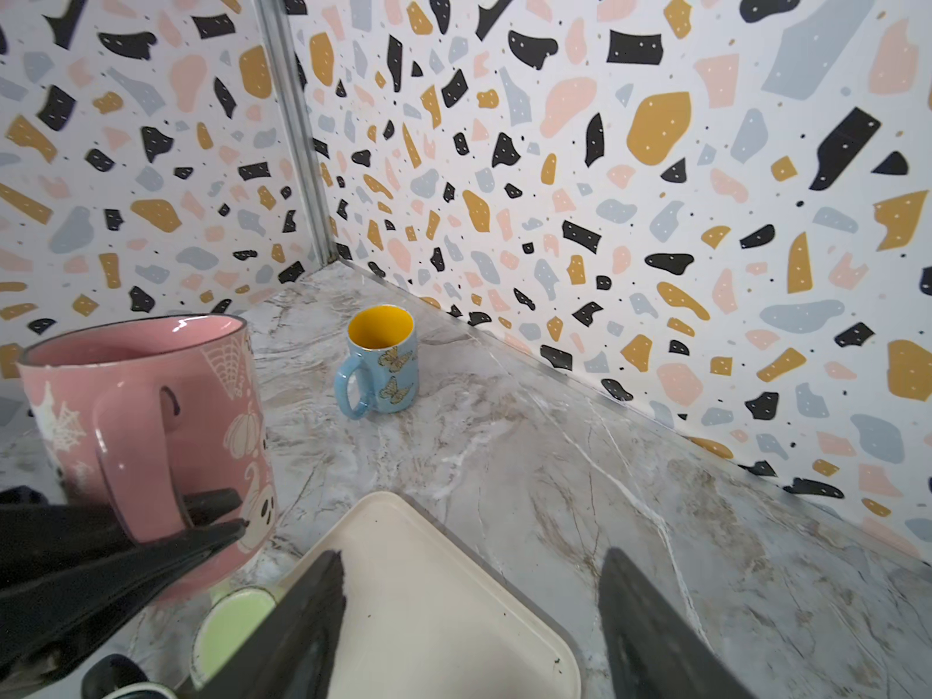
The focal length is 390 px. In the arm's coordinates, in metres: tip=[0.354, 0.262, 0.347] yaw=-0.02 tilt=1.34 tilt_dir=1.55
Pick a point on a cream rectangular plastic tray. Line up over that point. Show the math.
Cream rectangular plastic tray: pixel (436, 604)
Spot straight below the gripper: below the picture
Error right in the picture ≈ -0.024 m
Error up in the picture ≈ 0.101 m
Picture right, in the arm's axes = (cos(yaw), sin(yaw)) = (cos(-0.02), sin(-0.02)) = (1.000, -0.020)
Picture up, in the arm's axes = (-sin(yaw), cos(yaw)) = (0.020, 1.000)
Move = error right × picture right + error up × picture up = -0.024 × (1.000, -0.020) + 0.101 × (0.020, 1.000) = (-0.022, 0.101) m
Target = tip + move = (0.354, 0.262) + (-0.022, 0.101) = (0.332, 0.363) m
Length of the move = √((-0.022)² + 0.101²) = 0.103 m
Already lined up (within 0.02 m)? 0.103 ≥ 0.02, so no
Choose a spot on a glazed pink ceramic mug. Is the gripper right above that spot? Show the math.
Glazed pink ceramic mug: pixel (200, 388)
Spot straight below the gripper: below the picture
Error right in the picture ≈ -0.120 m
Error up in the picture ≈ 0.085 m
Picture right, in the arm's axes = (cos(yaw), sin(yaw)) = (cos(-0.02), sin(-0.02)) = (1.000, -0.020)
Picture up, in the arm's axes = (-sin(yaw), cos(yaw)) = (0.020, 1.000)
Move = error right × picture right + error up × picture up = -0.120 × (1.000, -0.020) + 0.085 × (0.020, 1.000) = (-0.118, 0.087) m
Target = tip + move = (0.354, 0.262) + (-0.118, 0.087) = (0.236, 0.349) m
Length of the move = √((-0.118)² + 0.087²) = 0.147 m
Lined up (within 0.02 m)? 0.147 ≥ 0.02, so no
